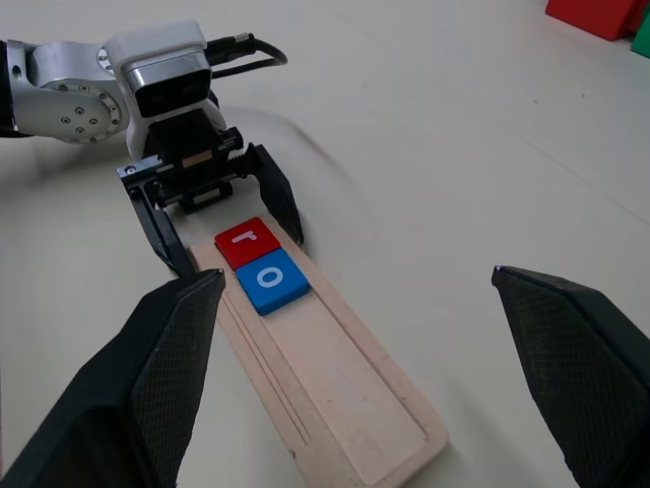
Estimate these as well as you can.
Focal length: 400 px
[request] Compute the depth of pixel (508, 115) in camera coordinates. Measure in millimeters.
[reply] 361
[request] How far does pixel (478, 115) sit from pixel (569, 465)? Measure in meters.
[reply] 0.340
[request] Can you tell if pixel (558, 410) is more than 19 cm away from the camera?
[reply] no
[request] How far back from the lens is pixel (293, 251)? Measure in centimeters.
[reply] 24.7
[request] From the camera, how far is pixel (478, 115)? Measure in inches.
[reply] 14.1
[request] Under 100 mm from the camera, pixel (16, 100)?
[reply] no
